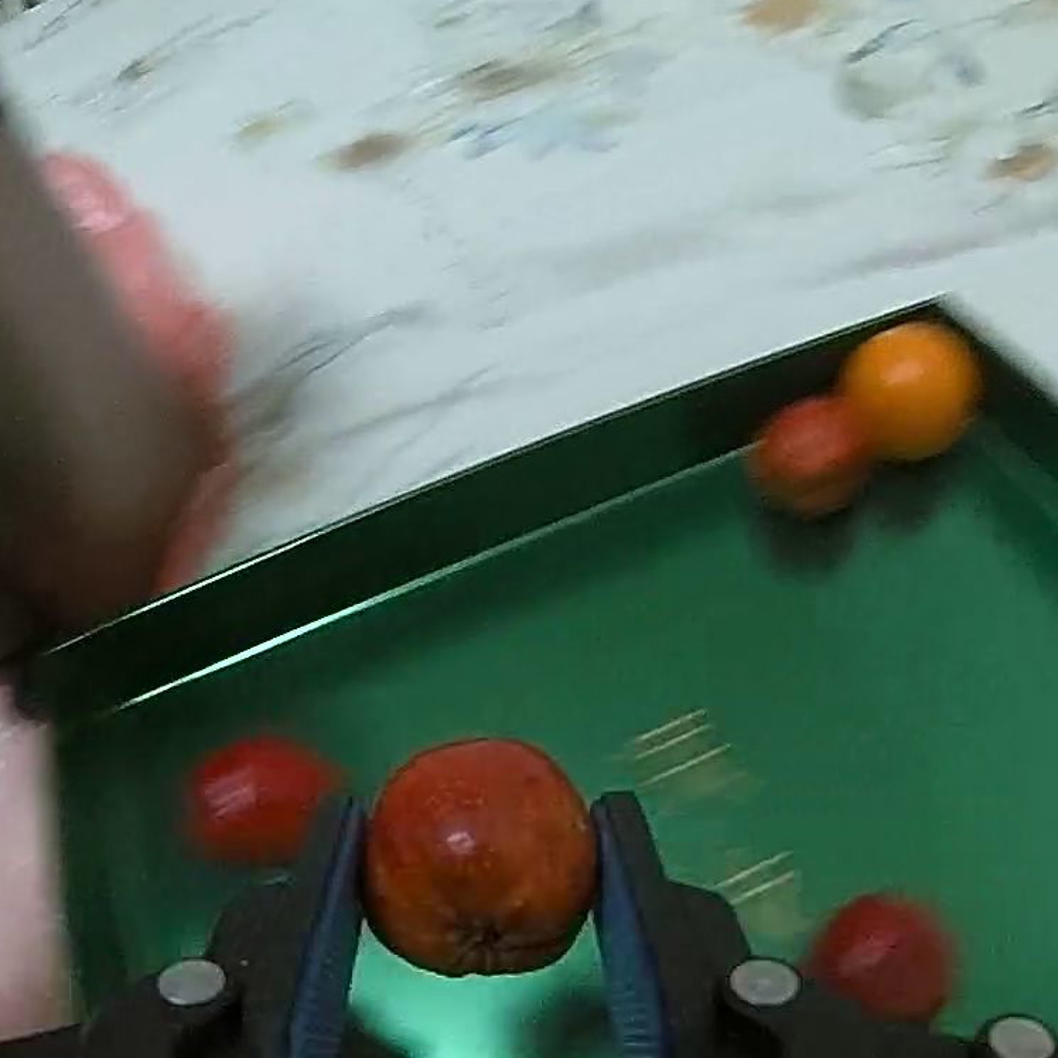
<question>Jaw opening for the red apple @ 478,856? Answer in cm. Format: JSON</question>
<answer>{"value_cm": 2.9}</answer>
<question>The red apple @ 478,856 and the tray @ 995,618: which one is nearer to the camera? Format: JSON</question>
<answer>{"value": "red apple"}</answer>
